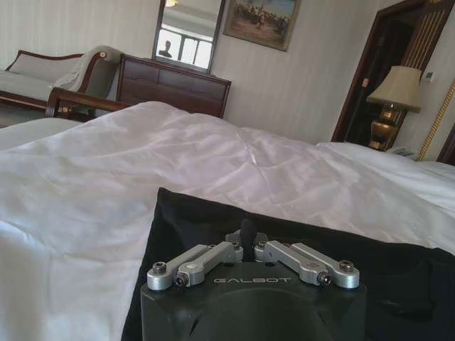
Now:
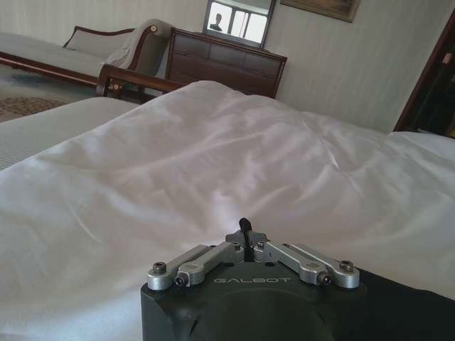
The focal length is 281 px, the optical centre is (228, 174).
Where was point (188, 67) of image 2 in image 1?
[139, 90]
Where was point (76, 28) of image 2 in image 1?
[20, 52]
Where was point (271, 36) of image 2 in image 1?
[216, 62]
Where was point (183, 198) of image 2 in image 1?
[125, 176]
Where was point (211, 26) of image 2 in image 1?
[160, 53]
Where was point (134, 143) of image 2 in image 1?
[88, 144]
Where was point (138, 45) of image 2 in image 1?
[87, 69]
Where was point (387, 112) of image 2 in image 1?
[322, 129]
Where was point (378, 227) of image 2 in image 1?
[271, 196]
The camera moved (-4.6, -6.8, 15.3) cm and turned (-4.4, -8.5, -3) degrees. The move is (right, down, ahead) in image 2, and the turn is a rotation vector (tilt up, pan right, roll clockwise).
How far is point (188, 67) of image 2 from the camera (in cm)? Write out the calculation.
Match in image 1: (139, 90)
Lens distortion: small
Corrected for the turn = (139, 90) rotated by (4.4, 8.5, 3) degrees = (186, 66)
Disparity in x = 186 - 188 = -2 px, too small to triangulate
Estimated depth: about 281.4 cm
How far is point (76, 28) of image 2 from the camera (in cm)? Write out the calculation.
Match in image 1: (20, 52)
Lens distortion: small
Corrected for the turn = (20, 52) rotated by (4.4, 8.5, 3) degrees = (79, 29)
Disparity in x = 79 - 76 = 3 px, too small to triangulate
Estimated depth: about 312.7 cm
